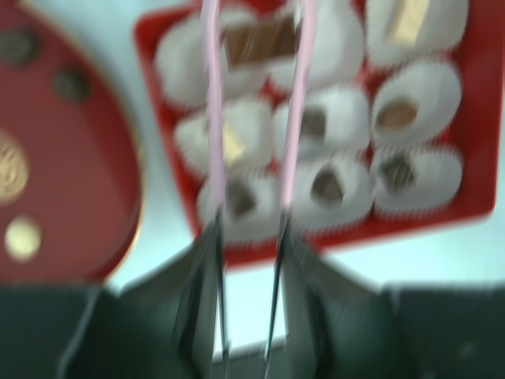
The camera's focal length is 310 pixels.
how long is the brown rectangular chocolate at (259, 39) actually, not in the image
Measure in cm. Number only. 3.3
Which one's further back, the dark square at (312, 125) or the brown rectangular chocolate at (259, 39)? dark square
